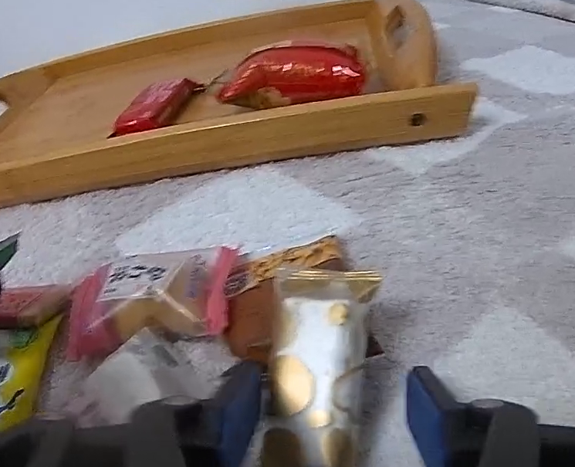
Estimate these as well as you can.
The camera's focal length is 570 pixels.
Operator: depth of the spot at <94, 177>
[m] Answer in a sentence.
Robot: The distance between the lens and the spot at <94, 177> is 0.302 meters.
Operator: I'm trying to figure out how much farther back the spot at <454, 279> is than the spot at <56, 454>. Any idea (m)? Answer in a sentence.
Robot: The camera's distance to the spot at <454, 279> is greater than its distance to the spot at <56, 454> by 0.130 meters.
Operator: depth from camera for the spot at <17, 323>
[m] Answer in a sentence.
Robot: The distance from the camera to the spot at <17, 323> is 0.216 meters.
